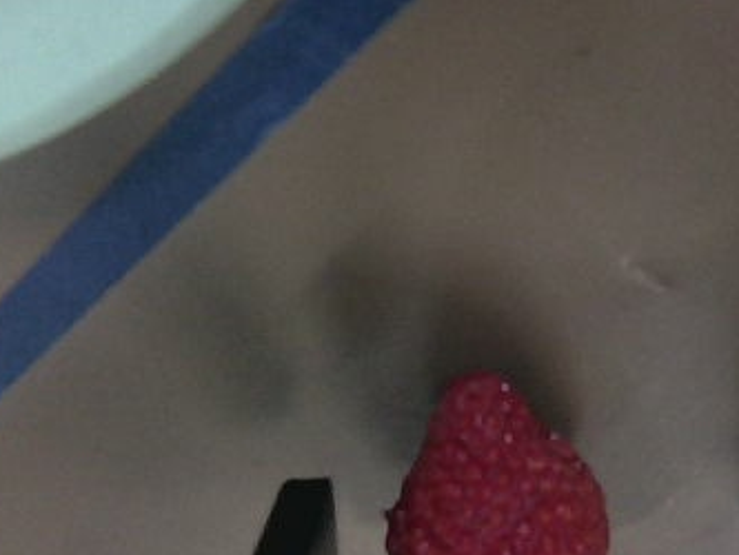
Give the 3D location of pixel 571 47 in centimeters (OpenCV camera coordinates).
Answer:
(2.3, -2.6, 11.5)

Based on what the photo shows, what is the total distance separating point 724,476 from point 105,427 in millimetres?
94

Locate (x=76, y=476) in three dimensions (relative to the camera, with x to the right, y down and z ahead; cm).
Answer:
(-4.7, 3.2, 17.4)

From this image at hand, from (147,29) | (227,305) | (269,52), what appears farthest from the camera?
(227,305)

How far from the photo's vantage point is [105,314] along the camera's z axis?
0.500 ft

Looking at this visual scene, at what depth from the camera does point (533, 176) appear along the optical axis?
125mm

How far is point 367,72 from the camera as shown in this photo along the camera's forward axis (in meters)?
0.122

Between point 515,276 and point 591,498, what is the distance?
0.031 metres

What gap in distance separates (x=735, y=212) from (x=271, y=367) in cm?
6.8

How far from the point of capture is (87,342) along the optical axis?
0.156 meters

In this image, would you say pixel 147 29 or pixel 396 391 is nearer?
pixel 147 29

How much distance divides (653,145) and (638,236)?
13mm

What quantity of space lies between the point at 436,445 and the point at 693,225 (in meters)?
0.044

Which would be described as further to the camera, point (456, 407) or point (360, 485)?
point (360, 485)

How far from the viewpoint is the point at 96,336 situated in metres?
0.155

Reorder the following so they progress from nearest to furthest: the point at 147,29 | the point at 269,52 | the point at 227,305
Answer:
the point at 147,29
the point at 269,52
the point at 227,305

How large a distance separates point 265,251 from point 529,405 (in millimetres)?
42

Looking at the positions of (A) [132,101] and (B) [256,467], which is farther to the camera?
(B) [256,467]

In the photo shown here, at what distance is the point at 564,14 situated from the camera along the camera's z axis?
11.3cm

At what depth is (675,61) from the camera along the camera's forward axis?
113 mm

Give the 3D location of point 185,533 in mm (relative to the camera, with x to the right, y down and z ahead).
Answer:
(-30, 43, 177)

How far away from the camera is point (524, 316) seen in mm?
137

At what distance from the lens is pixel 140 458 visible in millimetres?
168
